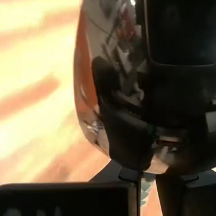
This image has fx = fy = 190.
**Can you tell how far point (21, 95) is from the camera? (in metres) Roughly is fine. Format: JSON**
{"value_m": 0.33}

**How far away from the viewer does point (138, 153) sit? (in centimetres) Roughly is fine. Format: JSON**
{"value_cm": 7}

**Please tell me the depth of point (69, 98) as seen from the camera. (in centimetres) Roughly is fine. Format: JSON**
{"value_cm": 37}

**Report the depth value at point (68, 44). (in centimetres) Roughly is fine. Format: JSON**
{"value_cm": 41}

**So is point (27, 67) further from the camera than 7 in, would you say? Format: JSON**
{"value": true}

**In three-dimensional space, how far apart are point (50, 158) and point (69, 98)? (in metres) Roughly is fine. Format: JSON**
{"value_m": 0.11}

